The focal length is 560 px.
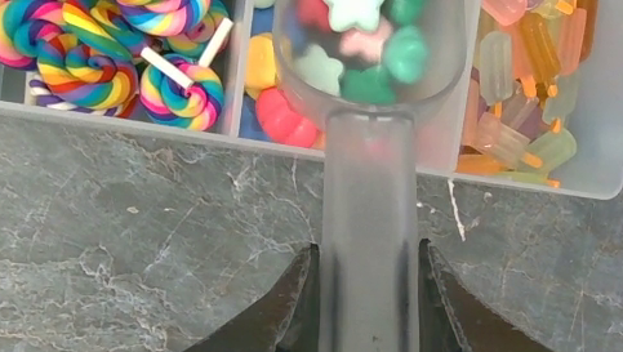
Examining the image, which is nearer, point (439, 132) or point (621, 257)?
point (439, 132)

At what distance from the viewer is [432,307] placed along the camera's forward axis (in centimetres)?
10.1

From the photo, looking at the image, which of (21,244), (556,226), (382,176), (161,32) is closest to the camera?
(382,176)

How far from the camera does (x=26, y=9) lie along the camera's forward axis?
0.558 ft

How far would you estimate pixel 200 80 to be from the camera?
187 mm

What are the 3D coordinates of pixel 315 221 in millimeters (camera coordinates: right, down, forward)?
(2, 18, 228)

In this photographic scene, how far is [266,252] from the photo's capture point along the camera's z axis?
0.223 metres

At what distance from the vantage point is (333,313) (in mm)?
133

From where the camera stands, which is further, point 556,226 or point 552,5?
point 556,226

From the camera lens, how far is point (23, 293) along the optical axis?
203 millimetres

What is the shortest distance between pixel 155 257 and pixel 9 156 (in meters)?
0.058

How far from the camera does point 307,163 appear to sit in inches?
8.90

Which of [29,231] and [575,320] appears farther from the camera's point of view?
[575,320]

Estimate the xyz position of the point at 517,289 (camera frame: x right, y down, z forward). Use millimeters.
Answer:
(98, 54, 253)

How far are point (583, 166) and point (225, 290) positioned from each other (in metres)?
0.151

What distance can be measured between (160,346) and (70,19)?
118mm

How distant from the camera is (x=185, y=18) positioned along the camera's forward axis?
17.7 cm

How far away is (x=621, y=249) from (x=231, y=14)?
0.219 m

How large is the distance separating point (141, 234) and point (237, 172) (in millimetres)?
42

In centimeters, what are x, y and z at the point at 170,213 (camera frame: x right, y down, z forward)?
(-5.1, 1.4, 21.4)

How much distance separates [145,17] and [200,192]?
0.222ft

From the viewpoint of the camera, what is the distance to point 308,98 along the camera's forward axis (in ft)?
0.509

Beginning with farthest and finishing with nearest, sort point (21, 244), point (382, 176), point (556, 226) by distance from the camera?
point (556, 226) → point (21, 244) → point (382, 176)
